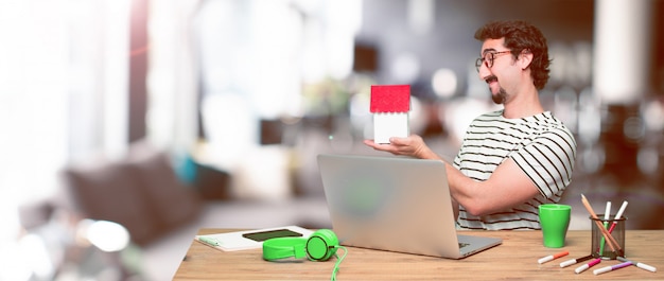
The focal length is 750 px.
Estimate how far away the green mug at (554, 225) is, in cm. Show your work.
Edges: (554, 203), (554, 248)
Physical size across the view ≈ 10.1 cm
Apparent size = 248 - 203 = 45 px
Depth = focal length × physical size / apparent size = 750 × 10.1 / 45 = 168.3 cm
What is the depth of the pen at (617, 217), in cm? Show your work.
Edges: (627, 201), (609, 232)
Physical size across the view ≈ 7.8 cm
Apparent size = √((627 - 609)² + (232 - 201)²) = 36 px
Depth = focal length × physical size / apparent size = 750 × 7.8 / 36 = 162.5 cm
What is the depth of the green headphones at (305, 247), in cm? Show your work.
Edges: (262, 255), (339, 242)
Physical size across the view ≈ 16.5 cm
Apparent size = √((339 - 262)² + (255 - 242)²) = 78 px
Depth = focal length × physical size / apparent size = 750 × 16.5 / 78 = 158.7 cm
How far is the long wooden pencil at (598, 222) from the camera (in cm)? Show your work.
Edges: (581, 195), (623, 256)
Physical size across the view ≈ 15.8 cm
Apparent size = √((623 - 581)² + (256 - 195)²) = 74 px
Depth = focal length × physical size / apparent size = 750 × 15.8 / 74 = 160.1 cm
